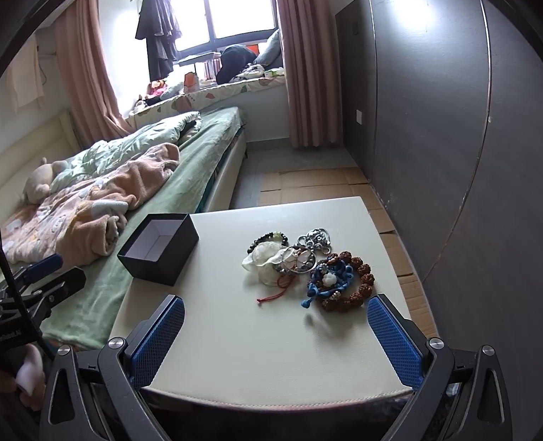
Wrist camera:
Q: In three-dimensional space, how far apart are the spot at pixel (299, 134) and the cream table located at (264, 345)? Give it in cm. No need to be exact. Tell me briefly.
A: Roughly 163 cm in a straight line.
Q: So how far away from us is the cream table located at (264, 345) in this picture? Give it in cm. No need to be exact. Tell me briefly.
A: About 23 cm from the camera.
Q: Estimate, in the real 3D scene, the distance from the spot at pixel (296, 334) to the spot at pixel (288, 58). Give it in cm. No need to be exact. Tell me briefly.
A: roughly 163 cm
Q: Tell me the distance from the viewpoint to the spot at pixel (291, 416). Give it in cm. No need to be exact. Answer in a sentence.
A: It's roughly 16 cm from the lens.
Q: depth of the spot at pixel (432, 197)
Give it in cm. No need to be exact. Tell me briefly.
A: 60 cm, roughly.
Q: If I'm looking through this camera, how far away is the spot at pixel (202, 355)? Give it in cm. No need to be exact. Tell me briefly.
A: 22 cm or so.
Q: Quick one: depth of the spot at pixel (288, 58)? Give it in cm. No need to be exact. Tell me briefly.
A: Approximately 123 cm.
